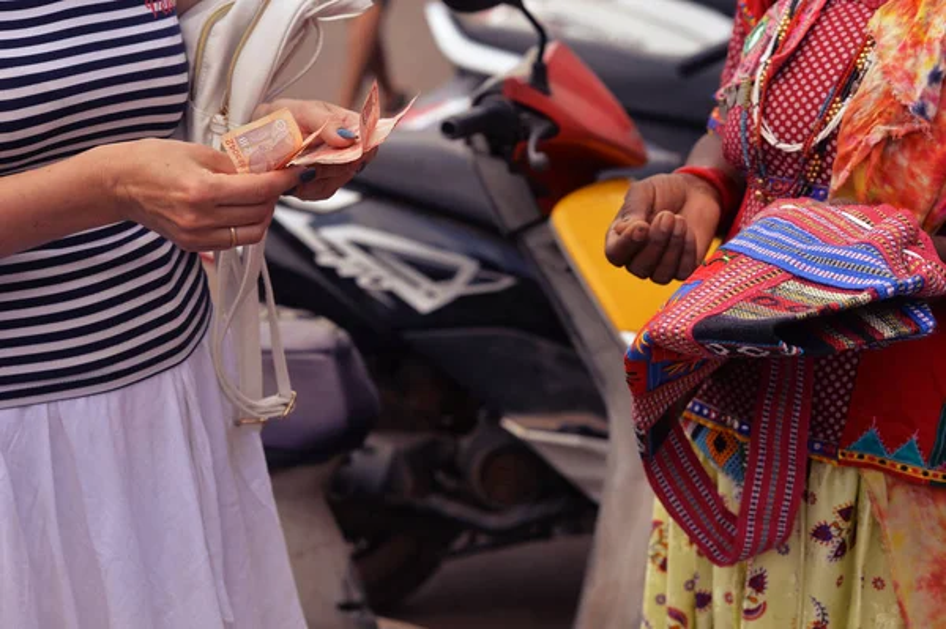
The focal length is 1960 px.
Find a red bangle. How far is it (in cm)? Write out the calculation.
Location: (718, 185)
Edges: (685, 166), (737, 202)
Size in pixels = sqrt((737 - 685)^2 + (202 - 166)^2) = 63 px
Physical size: about 6.1 cm
Depth = focal length * physical size / size in pixels = 1960 * 6.1 / 63 = 189.8 cm
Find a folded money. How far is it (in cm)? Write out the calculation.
Location: (297, 147)
Edges: (227, 152), (409, 109)
Size in pixels = sqrt((409 - 227)^2 + (152 - 109)^2) = 187 px
Physical size: about 15.7 cm
Depth = focal length * physical size / size in pixels = 1960 * 15.7 / 187 = 164.6 cm
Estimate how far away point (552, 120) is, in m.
2.631
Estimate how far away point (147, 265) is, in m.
1.779
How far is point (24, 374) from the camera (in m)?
1.720
